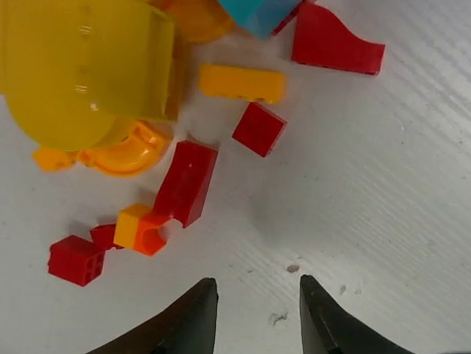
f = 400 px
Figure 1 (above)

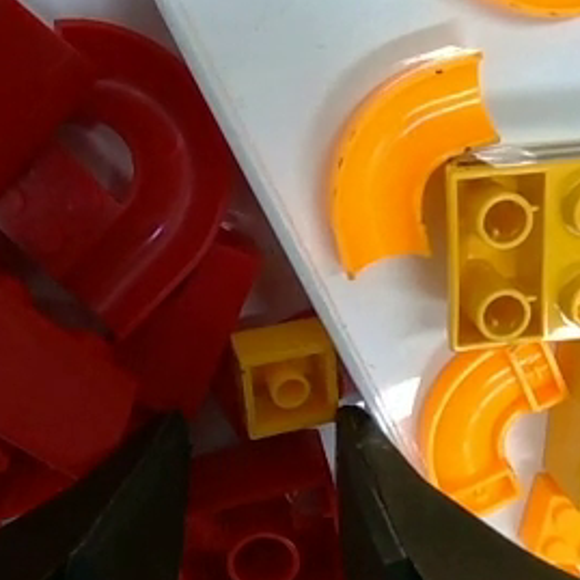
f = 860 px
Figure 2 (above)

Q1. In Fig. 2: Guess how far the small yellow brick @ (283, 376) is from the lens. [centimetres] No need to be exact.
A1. The small yellow brick @ (283, 376) sits about 14 cm away.

